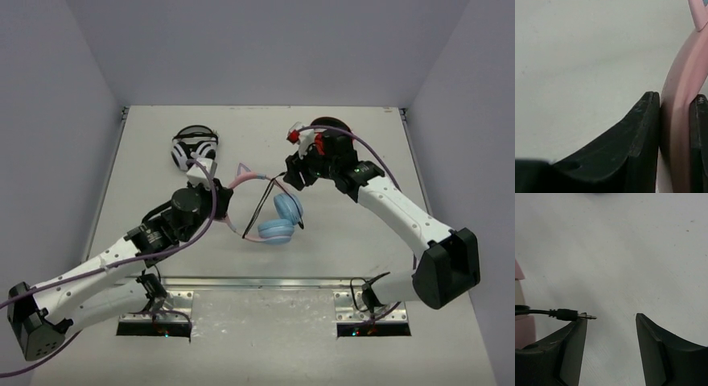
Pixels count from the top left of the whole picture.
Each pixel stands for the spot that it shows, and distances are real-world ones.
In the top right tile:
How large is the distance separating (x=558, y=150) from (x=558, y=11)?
0.511ft

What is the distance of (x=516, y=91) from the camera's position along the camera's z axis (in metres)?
0.381

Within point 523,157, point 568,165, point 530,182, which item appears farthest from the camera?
point 523,157

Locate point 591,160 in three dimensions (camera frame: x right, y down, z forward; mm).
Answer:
(-4, 14, 81)

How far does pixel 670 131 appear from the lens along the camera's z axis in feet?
0.408

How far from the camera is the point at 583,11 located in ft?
1.350

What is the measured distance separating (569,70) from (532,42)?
0.169ft

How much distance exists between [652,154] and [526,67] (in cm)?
29.8

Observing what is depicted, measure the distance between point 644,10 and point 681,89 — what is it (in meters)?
0.309

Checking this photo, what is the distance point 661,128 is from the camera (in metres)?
0.131

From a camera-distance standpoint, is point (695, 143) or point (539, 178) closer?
point (539, 178)

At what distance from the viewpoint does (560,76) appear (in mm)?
388

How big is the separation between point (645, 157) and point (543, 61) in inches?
12.25

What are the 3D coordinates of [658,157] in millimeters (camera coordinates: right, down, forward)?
(18, 23, 132)

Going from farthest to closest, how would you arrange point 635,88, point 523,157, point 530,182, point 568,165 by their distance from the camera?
point 635,88, point 523,157, point 568,165, point 530,182

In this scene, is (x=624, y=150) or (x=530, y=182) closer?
(x=530, y=182)

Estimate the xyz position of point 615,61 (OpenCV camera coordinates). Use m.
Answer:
(0.005, -0.040, 0.396)

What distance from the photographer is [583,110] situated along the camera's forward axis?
378mm

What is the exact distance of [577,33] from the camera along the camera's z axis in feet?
1.323

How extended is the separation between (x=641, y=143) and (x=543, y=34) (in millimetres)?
329

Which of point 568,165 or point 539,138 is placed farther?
point 539,138

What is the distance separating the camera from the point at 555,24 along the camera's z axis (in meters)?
0.405

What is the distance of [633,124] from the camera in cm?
10.8
